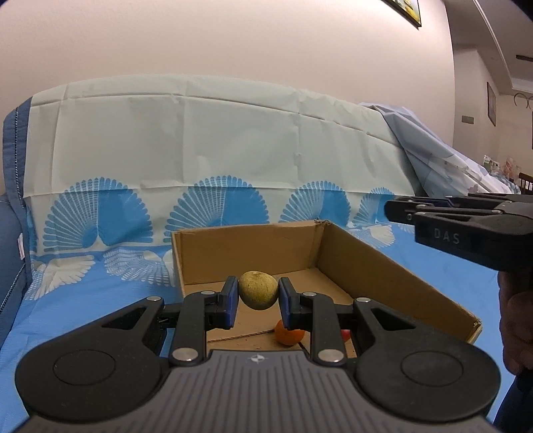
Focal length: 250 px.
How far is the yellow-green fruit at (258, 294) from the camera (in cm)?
15.4
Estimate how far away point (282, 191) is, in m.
0.667
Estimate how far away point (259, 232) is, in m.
0.410
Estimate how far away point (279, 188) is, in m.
0.663
